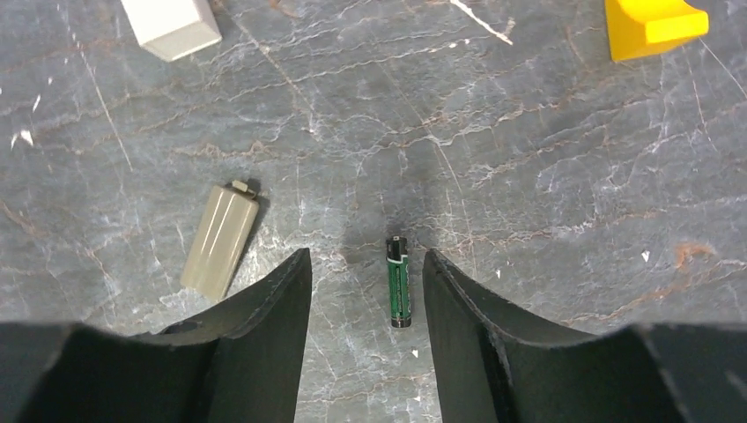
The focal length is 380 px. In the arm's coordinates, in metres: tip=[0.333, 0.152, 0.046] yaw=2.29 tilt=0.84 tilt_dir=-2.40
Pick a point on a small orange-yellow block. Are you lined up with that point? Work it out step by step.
Small orange-yellow block: pixel (652, 25)
Where the gripper would land if it went straight down: (369, 243)
Error right in the picture ≈ 0.116 m
Error up in the picture ≈ 0.093 m
Picture right, in the arm's axes = (cos(yaw), sin(yaw)) = (cos(2.29), sin(2.29)) = (-0.659, 0.752)
Picture up, in the arm's axes = (-sin(yaw), cos(yaw)) = (-0.752, -0.659)
Move = error right · picture right + error up · picture up = 0.116 · (-0.659, 0.752) + 0.093 · (-0.752, -0.659) = (-0.146, 0.026) m
New position = tip + move = (0.333, 0.152) + (-0.146, 0.026) = (0.187, 0.178) m
Length of the move = √((-0.146)² + 0.026²) = 0.148 m
Lined up (within 0.02 m)? 0.148 ≥ 0.02, so no
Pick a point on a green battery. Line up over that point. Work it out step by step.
Green battery: pixel (397, 241)
Where the gripper would land if it went straight down: (369, 243)
Error right in the picture ≈ 0.013 m
Error up in the picture ≈ 0.002 m
Picture right, in the arm's axes = (cos(yaw), sin(yaw)) = (cos(2.29), sin(2.29)) = (-0.659, 0.752)
Picture up, in the arm's axes = (-sin(yaw), cos(yaw)) = (-0.752, -0.659)
Move = error right · picture right + error up · picture up = 0.013 · (-0.659, 0.752) + 0.002 · (-0.752, -0.659) = (-0.010, 0.008) m
New position = tip + move = (0.333, 0.152) + (-0.010, 0.008) = (0.323, 0.160) m
Length of the move = √((-0.010)² + 0.008²) = 0.013 m
Lined up before moving (within 0.02 m)? 0.013 < 0.02, so yes
